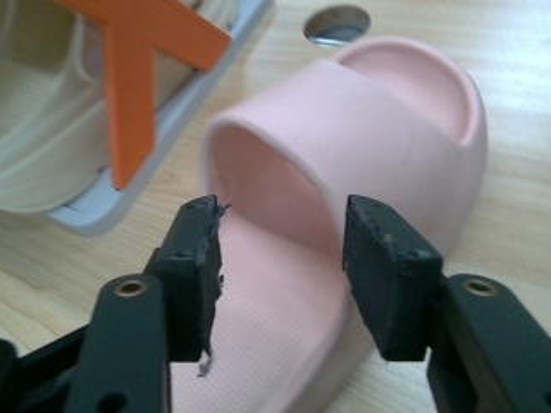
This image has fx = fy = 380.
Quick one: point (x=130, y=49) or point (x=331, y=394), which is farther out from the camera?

point (x=130, y=49)

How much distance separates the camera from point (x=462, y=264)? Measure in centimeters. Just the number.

17.7

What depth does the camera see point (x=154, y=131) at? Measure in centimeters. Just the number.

24.3

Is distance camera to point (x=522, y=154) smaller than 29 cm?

yep

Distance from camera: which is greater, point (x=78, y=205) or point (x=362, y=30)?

point (x=362, y=30)

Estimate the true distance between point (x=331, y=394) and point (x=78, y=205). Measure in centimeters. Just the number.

17.8

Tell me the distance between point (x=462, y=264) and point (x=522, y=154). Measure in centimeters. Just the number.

7.3

